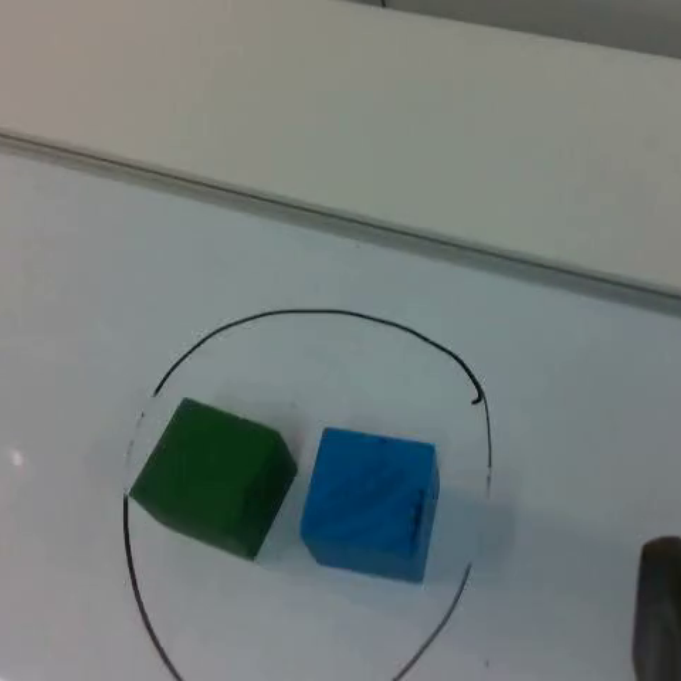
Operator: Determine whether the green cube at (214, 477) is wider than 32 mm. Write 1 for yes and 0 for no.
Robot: 1
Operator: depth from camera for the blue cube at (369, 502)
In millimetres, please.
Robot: 354 mm
